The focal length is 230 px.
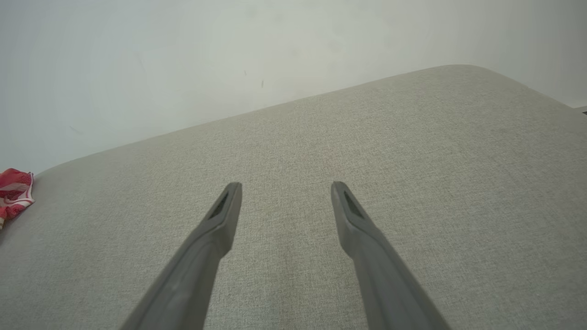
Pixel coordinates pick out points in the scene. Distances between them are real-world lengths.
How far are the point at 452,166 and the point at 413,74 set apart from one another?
0.268 m

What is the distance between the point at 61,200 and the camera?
1.094ft

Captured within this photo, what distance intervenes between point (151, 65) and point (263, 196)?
0.496 metres

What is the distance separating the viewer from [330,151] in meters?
0.266

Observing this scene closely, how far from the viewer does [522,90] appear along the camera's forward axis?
0.302 meters

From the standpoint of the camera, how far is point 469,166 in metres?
0.211

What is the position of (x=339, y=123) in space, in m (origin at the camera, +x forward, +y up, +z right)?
(0.309, 0.055, 0.064)

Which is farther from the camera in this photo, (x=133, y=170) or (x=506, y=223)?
(x=133, y=170)

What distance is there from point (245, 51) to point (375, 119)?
1.189ft

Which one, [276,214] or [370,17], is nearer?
[276,214]

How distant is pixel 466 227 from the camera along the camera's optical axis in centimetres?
17.3

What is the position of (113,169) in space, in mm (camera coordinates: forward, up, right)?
(366, -10, -298)

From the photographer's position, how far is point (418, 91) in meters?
0.339

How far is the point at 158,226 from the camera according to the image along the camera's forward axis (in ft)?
0.786

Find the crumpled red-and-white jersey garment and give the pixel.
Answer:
(14, 187)

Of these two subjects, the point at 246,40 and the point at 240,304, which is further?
the point at 246,40

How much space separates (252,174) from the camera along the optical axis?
0.266 m

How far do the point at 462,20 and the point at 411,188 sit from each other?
515 millimetres
